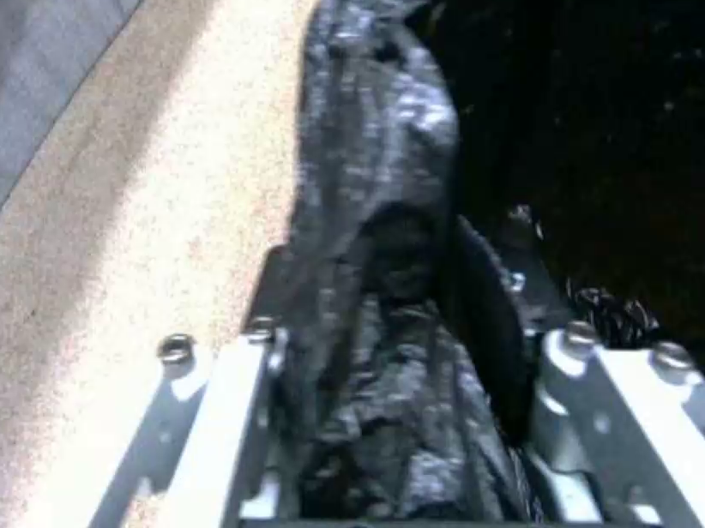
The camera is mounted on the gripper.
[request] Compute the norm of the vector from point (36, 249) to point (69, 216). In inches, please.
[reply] 1.5
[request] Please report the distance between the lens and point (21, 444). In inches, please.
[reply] 13.9
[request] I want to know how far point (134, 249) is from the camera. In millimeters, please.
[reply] 412
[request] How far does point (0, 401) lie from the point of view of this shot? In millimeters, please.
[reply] 366
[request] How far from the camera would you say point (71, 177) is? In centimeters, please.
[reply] 44.9
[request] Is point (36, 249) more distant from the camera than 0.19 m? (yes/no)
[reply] yes
